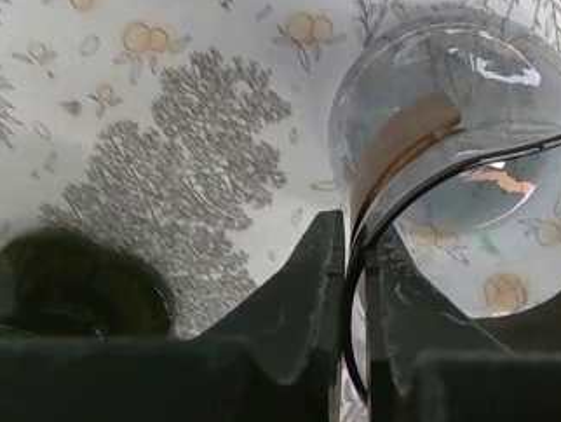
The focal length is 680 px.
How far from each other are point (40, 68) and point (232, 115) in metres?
0.073

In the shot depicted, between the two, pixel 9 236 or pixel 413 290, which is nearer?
pixel 413 290

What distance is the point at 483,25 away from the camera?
0.235m

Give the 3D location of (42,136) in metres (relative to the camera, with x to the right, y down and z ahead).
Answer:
(-0.090, -0.029, 0.270)

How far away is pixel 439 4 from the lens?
23.5 centimetres

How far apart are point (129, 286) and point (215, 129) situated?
0.070m

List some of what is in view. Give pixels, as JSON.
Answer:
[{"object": "smoky clear glass cup", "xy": [499, 187]}]

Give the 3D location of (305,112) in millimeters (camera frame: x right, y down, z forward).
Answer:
(10, -37, 255)

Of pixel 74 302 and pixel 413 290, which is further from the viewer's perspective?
pixel 74 302

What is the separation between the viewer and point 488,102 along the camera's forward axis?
241mm

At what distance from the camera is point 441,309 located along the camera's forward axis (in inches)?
3.56

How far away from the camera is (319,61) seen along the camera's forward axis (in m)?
0.248

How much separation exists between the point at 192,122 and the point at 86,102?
0.040 metres

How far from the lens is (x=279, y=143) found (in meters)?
0.261

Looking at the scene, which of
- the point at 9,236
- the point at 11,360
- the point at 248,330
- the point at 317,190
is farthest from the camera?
the point at 9,236

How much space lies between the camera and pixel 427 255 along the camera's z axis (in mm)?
256

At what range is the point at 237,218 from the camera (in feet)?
0.899

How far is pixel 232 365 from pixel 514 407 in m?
0.014
